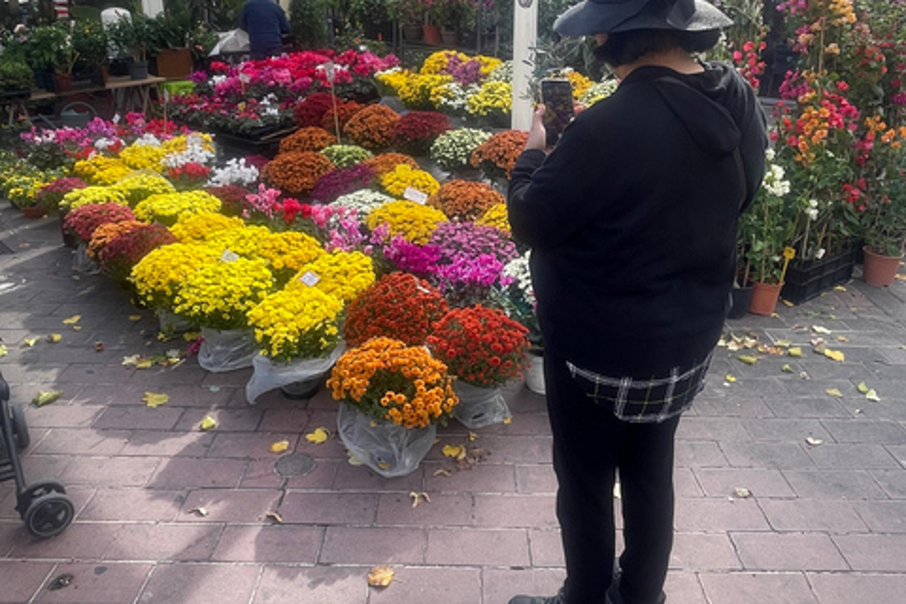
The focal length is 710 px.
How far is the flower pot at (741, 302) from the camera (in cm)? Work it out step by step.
Opposite edges: (742, 286), (737, 318)
Actual size ≈ 22.7 cm
Size in pixels = √((742 - 737)² + (318 - 286)²) = 32 px
Distance from the camera = focal length × actual size / size in pixels = 710 × 22.7 / 32 = 503.7 cm
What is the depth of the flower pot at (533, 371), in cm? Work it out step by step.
Opposite edges: (533, 353), (536, 394)
Actual size ≈ 22.5 cm
Size in pixels = √((536 - 533)² + (394 - 353)²) = 41 px
Distance from the camera = focal length × actual size / size in pixels = 710 × 22.5 / 41 = 389.6 cm
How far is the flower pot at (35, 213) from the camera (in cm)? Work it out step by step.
Opposite edges: (21, 212), (45, 212)
Actual size ≈ 23.9 cm
Size in pixels = 45 - 21 = 24 px
Distance from the camera = focal length × actual size / size in pixels = 710 × 23.9 / 24 = 707.0 cm
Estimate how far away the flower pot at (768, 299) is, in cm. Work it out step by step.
Opposite edges: (766, 282), (766, 316)
Actual size ≈ 23.5 cm
Size in pixels = 316 - 282 = 34 px
Distance from the camera = focal length × actual size / size in pixels = 710 × 23.5 / 34 = 490.7 cm
